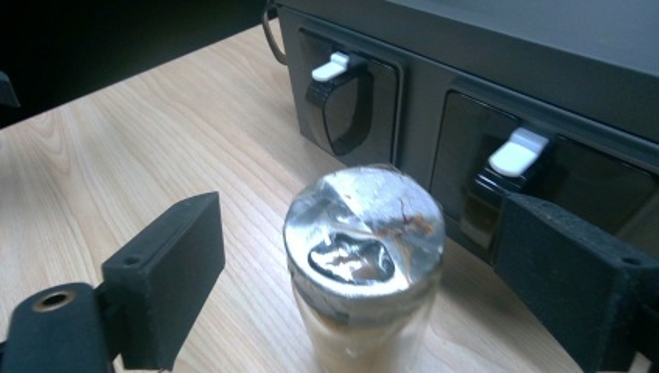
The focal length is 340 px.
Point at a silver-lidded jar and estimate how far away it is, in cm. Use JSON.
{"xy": [364, 221], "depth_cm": 12.9}
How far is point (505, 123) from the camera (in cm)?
16.2
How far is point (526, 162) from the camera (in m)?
0.142
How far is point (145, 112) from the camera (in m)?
0.382
